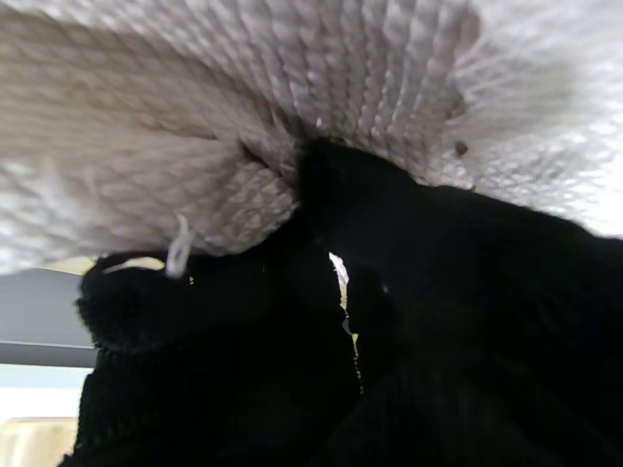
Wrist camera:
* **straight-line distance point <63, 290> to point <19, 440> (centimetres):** 16.9
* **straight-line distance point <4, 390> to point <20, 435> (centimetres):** 5.6
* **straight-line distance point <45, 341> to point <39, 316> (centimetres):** 3.2
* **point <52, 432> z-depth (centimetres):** 38.4
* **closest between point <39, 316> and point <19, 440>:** point <19, 440>
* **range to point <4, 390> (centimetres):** 38.8
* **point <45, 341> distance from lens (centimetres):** 42.5
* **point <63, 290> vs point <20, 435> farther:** point <63, 290>
